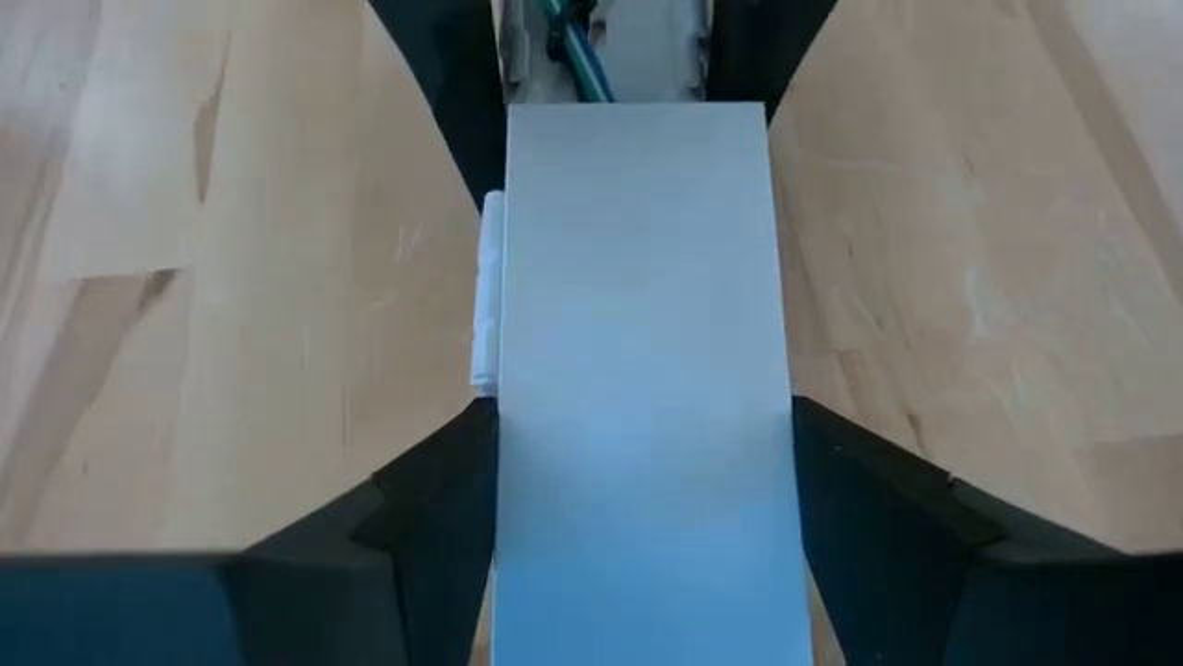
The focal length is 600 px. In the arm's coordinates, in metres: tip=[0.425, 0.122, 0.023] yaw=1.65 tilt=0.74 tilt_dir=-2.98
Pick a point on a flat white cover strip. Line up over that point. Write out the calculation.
Flat white cover strip: pixel (636, 370)
Going straight down, the gripper lands at: (647, 435)
Error right in the image ≈ -0.001 m
Error up in the image ≈ 0.007 m
Image right, in the arm's axes = (cos(yaw), sin(yaw)) = (cos(1.65), sin(1.65)) = (-0.079, 0.997)
Image up, in the arm's axes = (-sin(yaw), cos(yaw)) = (-0.997, -0.079)
Move = error right × image right + error up × image up = -0.001 × (-0.079, 0.997) + 0.007 × (-0.997, -0.079) = (-0.007, -0.002) m
Goal = tip + move = (0.425, 0.122) + (-0.007, -0.002) = (0.418, 0.120) m
Length of the move = √((-0.007)² + (-0.002)²) = 0.007 m
Lined up before the move (within 0.02 m)? 0.007 < 0.02, so yes
